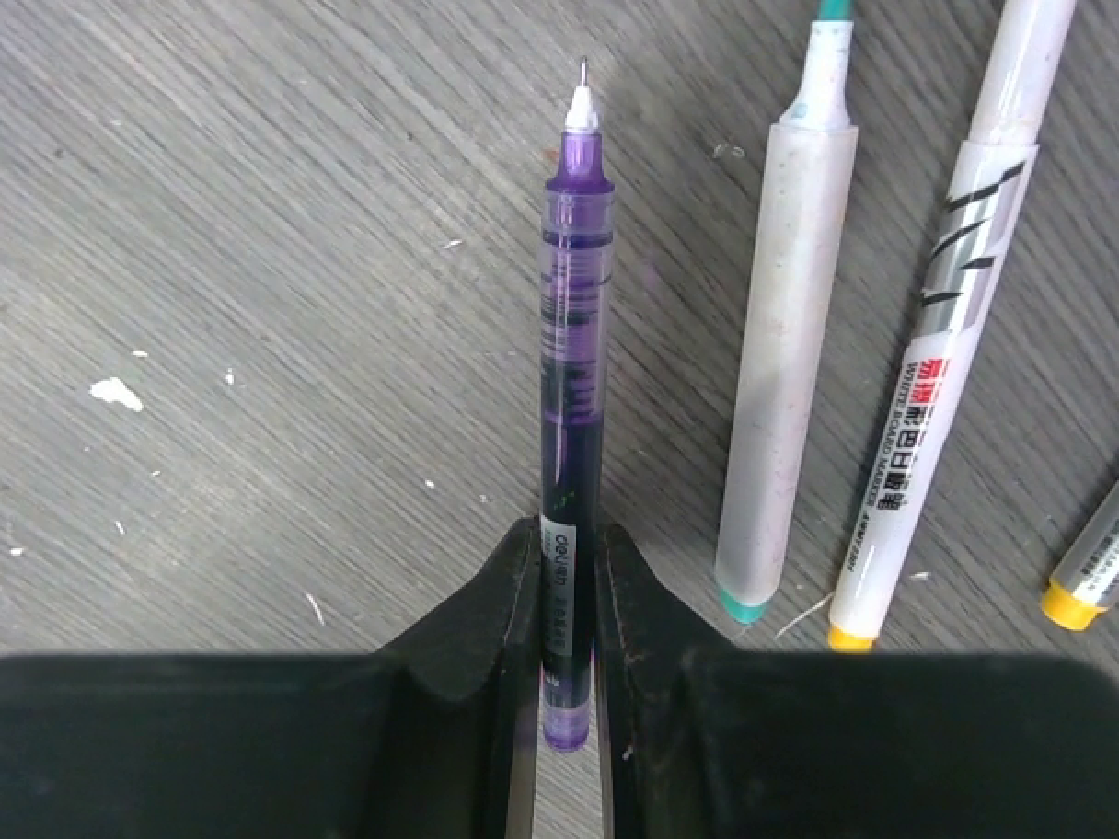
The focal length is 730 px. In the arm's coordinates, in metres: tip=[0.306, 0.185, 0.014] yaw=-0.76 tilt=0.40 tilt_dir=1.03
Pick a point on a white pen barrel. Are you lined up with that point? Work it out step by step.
White pen barrel: pixel (807, 164)
Going straight down, the gripper lands at: (568, 536)
Offset right in the image ≈ 0.037 m
Offset up in the image ≈ 0.073 m
Image right, in the arm's axes = (cos(yaw), sin(yaw)) = (cos(-0.76), sin(-0.76)) = (0.725, -0.689)
Image up, in the arm's axes = (-sin(yaw), cos(yaw)) = (0.689, 0.725)
Move = offset right × image right + offset up × image up = 0.037 × (0.725, -0.689) + 0.073 × (0.689, 0.725) = (0.077, 0.027) m
Goal = tip + move = (0.306, 0.185) + (0.077, 0.027) = (0.383, 0.212) m
Distance to move = √(0.077² + 0.027²) = 0.082 m
Lined up (within 0.02 m)? 0.082 ≥ 0.02, so no
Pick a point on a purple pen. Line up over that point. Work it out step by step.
Purple pen: pixel (578, 197)
Going straight down, the gripper lands at: (568, 536)
Offset right in the image ≈ 0.006 m
Offset up in the image ≈ 0.071 m
Image right, in the arm's axes = (cos(yaw), sin(yaw)) = (cos(-0.76), sin(-0.76)) = (0.725, -0.689)
Image up, in the arm's axes = (-sin(yaw), cos(yaw)) = (0.689, 0.725)
Move = offset right × image right + offset up × image up = 0.006 × (0.725, -0.689) + 0.071 × (0.689, 0.725) = (0.053, 0.047) m
Goal = tip + move = (0.306, 0.185) + (0.053, 0.047) = (0.359, 0.232) m
Distance to move = √(0.053² + 0.047²) = 0.071 m
Lined up before the move (within 0.02 m)? 0.071 ≥ 0.02, so no
